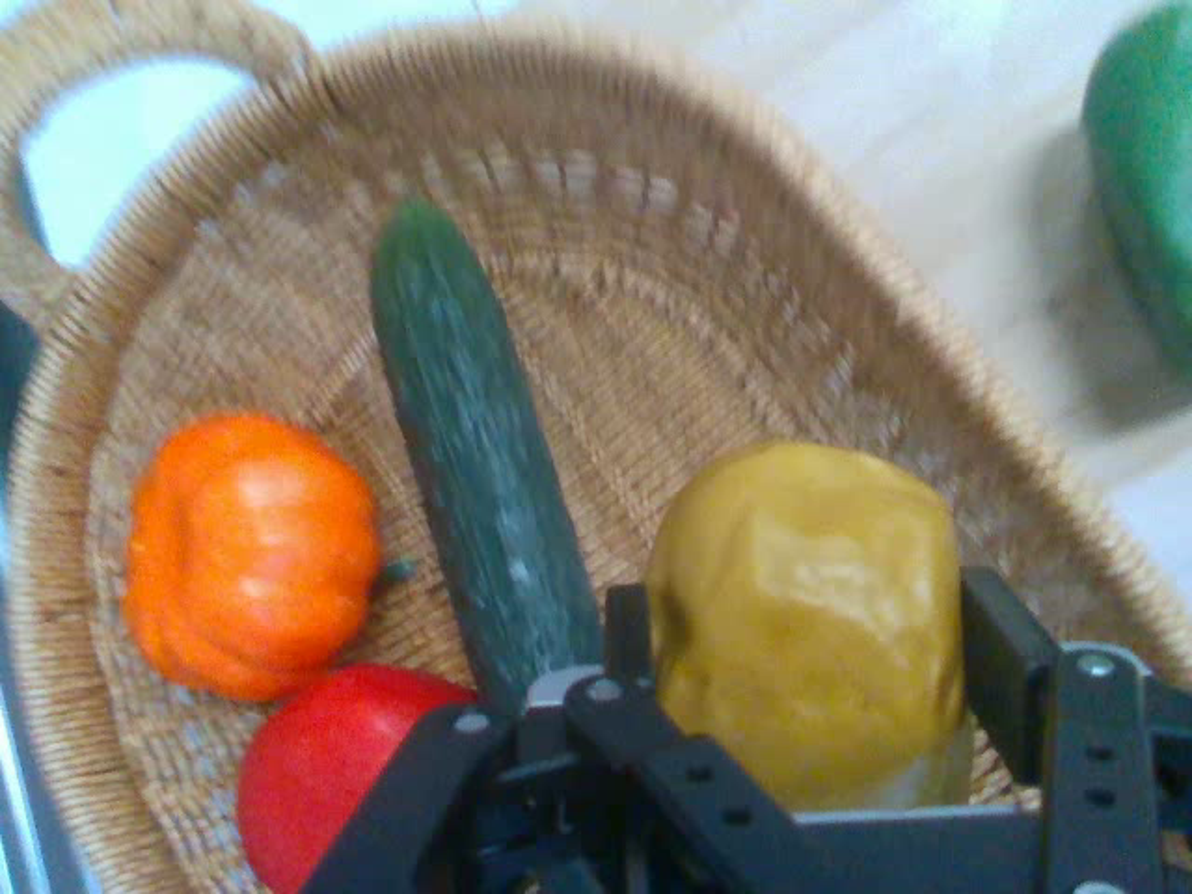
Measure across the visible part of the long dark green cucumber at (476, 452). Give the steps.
Physical span ≈ 3.6 cm
Opposite edges: (416, 470), (541, 433)
Span in pixels = √((541 − 416)² + (470 − 433)²) = 130 px
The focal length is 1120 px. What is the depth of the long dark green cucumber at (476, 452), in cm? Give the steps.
Depth = focal length × physical span / span in pixels = 1120 × 3.6 / 130 = 31.0 cm
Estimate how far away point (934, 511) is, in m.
0.17
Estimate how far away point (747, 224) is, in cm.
28.7
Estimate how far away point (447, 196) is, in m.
0.34
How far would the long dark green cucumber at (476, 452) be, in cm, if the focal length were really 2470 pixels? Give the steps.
Depth = focal length × physical span / span in pixels = 2470 × 3.6 / 130 = 68.4 cm
